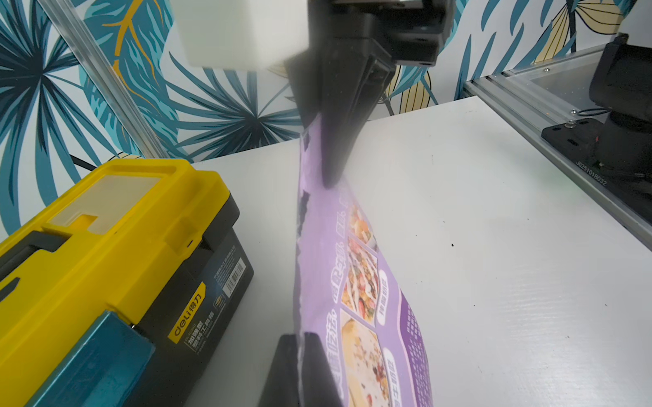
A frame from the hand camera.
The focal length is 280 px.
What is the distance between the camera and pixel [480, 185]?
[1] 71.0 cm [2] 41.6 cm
2
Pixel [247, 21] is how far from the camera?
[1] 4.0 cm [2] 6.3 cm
2
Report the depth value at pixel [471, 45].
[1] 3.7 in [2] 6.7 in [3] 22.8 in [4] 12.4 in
3
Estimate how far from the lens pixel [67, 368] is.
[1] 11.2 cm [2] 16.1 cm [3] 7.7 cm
2
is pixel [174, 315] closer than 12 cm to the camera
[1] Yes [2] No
2
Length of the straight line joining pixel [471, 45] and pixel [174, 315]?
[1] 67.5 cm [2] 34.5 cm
1
